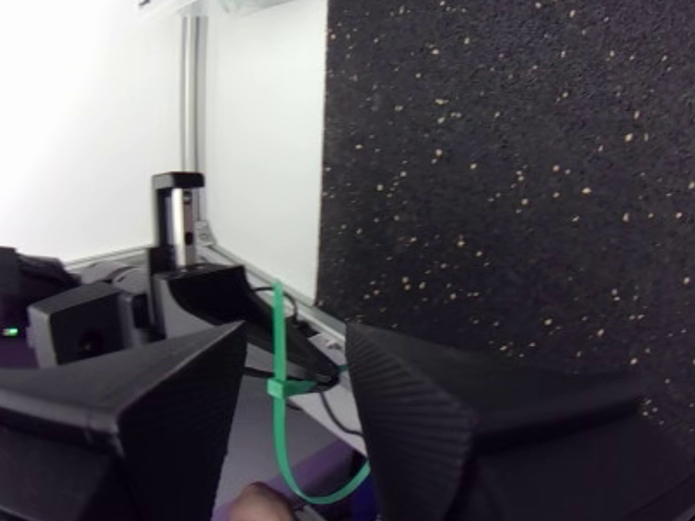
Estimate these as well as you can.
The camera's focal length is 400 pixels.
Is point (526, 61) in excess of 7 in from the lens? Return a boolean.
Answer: True
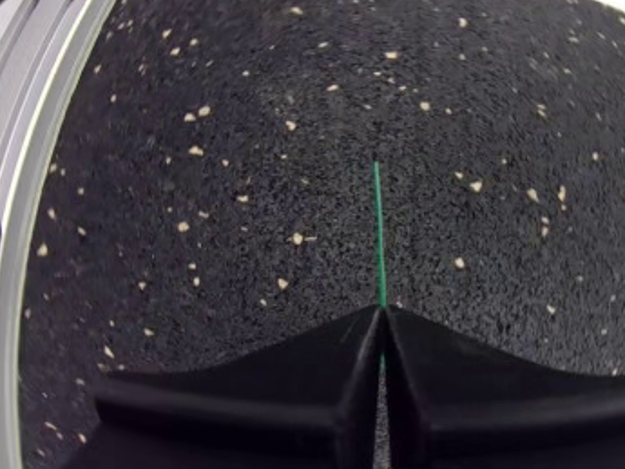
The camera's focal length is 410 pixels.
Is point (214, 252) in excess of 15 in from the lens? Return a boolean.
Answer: False
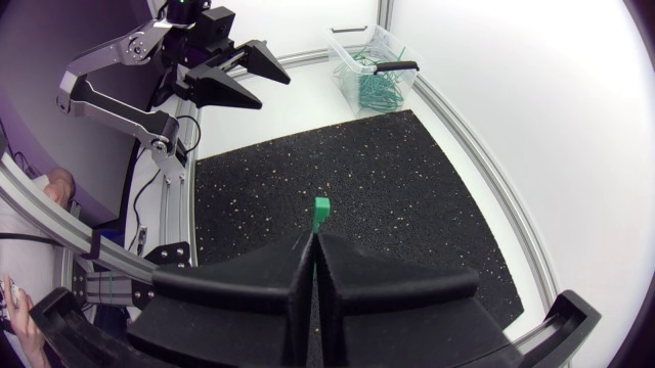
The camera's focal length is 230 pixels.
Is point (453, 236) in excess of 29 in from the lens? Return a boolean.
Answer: False
